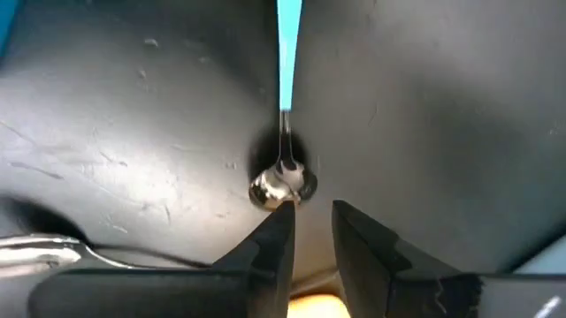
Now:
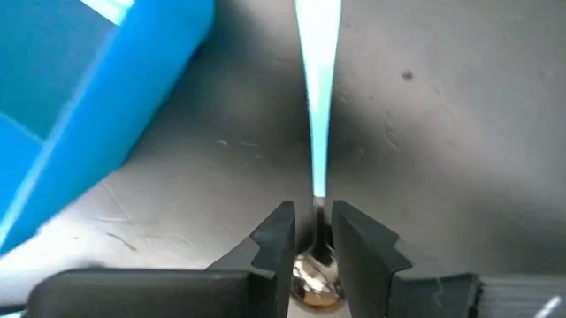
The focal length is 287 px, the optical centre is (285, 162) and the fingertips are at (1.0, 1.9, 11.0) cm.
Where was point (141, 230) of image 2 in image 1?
[59, 156]
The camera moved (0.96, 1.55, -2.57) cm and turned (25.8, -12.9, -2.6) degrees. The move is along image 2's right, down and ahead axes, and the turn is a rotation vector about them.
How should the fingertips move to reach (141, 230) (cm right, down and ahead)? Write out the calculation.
In image 1: (59, 156)
Lens distortion: small
With the camera's turn undone = (59, 156) rotated by (-25.8, 12.9, 2.6) degrees = (134, 276)
Parallax in y = 276 − 230 = 46 px
Pixels from centre = 276 − 162 = 114 px
Depth = (focal length × move down − pixels from centre × move ahead) / parallax = (287 × 1.55 − 114 × (-2.57)) / 46 = (444.85 − (-292.98)) / 46 = 737.83 / 46 = 16.0 cm
Right of the camera = (x − centre x) × depth / focal length = (141 − 285) × 16.0 / 287 = -8.0 cm
Down from the camera = (y − centre y) × depth / focal length = (230 − 162) × 16.0 / 287 = 3.8 cm
Offset = (right, down, depth) − fingertips = (-8.0, 3.8, 16.0) − (1.0, 1.9, 11.0) = (-9.0, 1.9, 5.0) cm
Between the fingers? no
